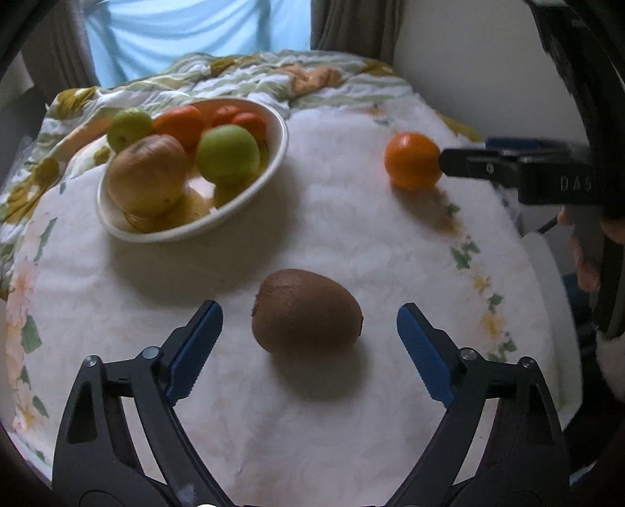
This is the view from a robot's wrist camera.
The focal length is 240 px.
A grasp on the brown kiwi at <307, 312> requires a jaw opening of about 6.3 centimeters.
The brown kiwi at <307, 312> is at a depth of 11.9 centimeters.
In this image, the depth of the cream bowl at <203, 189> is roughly 19.8 centimeters.
